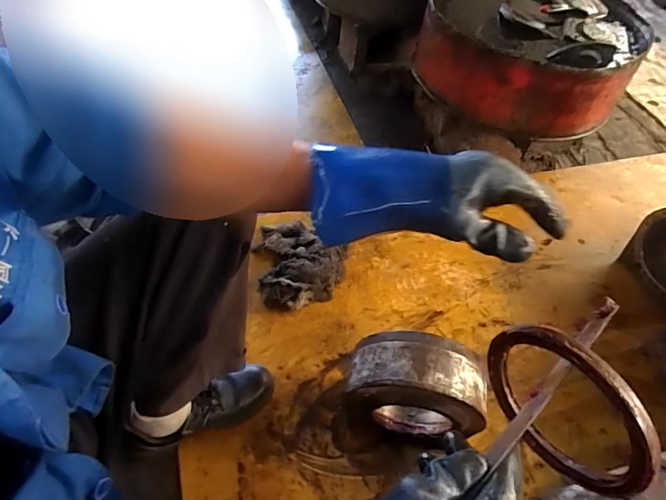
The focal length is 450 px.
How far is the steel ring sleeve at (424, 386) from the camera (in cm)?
77.7
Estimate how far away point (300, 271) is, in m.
0.999
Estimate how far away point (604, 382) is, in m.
0.393
